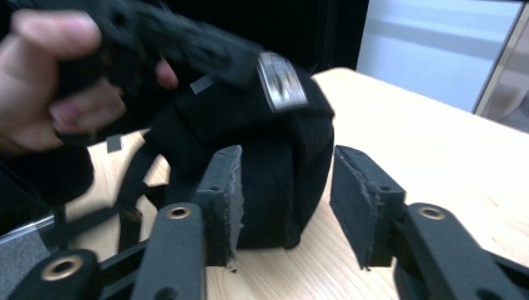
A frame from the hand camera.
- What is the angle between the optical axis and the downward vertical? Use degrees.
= 54
